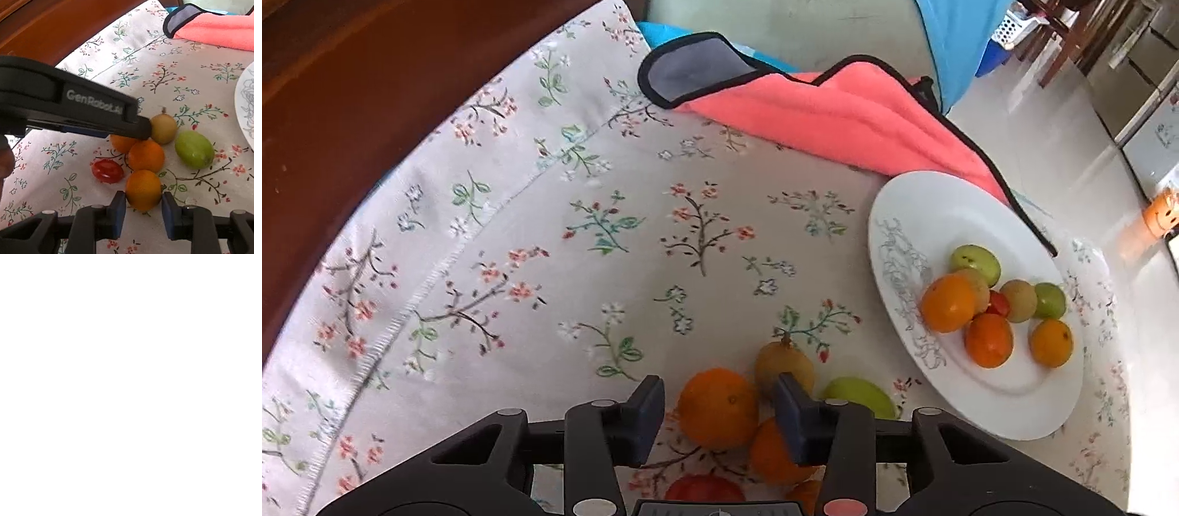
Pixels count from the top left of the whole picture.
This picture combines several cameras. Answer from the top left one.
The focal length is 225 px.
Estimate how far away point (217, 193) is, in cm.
16.4
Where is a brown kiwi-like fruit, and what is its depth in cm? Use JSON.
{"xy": [164, 129], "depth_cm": 19.5}
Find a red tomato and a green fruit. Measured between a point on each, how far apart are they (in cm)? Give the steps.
Red tomato: at (107, 171), depth ≈ 19.1 cm
Green fruit: at (194, 149), depth ≈ 16.8 cm
Offset in the image plane ≈ 7.3 cm
Depth offset = 19.1 - 16.8 = 2.3 cm
Straight-line distance = sqrt(offset in the image plane^2 + depth offset^2) = sqrt(7.3^2 + 2.3^2) = 7.7 cm
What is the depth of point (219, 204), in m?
0.159
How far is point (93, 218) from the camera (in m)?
0.086
